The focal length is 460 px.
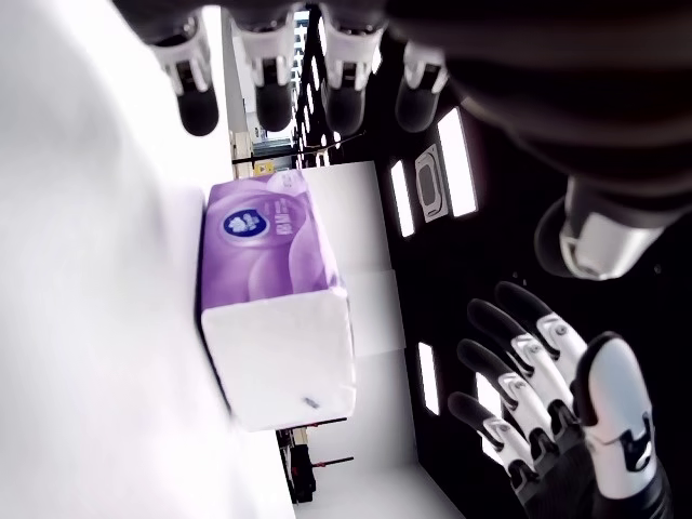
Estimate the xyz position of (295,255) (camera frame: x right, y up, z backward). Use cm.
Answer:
(-2.3, 0.3, -21.5)

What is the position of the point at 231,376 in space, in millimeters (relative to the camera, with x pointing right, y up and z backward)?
(-56, -57, -216)

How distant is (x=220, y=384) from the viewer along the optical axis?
23.5cm

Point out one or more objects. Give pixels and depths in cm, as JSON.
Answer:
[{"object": "soft purple-and-white rectangular tissue pack", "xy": [276, 315], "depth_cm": 19.6}]

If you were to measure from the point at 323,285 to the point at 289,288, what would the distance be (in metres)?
0.01

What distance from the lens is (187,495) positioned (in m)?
0.12

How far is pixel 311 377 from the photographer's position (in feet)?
0.74

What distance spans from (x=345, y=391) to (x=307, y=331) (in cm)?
5.7

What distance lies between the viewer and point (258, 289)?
0.20 metres

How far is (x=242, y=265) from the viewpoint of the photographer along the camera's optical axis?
8.32 inches

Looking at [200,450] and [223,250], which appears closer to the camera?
[200,450]

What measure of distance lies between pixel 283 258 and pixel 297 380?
6.4cm

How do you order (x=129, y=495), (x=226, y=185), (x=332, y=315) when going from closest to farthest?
(x=129, y=495)
(x=332, y=315)
(x=226, y=185)

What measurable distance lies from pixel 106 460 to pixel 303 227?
0.17m

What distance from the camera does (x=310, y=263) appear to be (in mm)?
210

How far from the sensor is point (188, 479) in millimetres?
127

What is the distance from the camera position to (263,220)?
0.796ft

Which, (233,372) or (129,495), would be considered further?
(233,372)
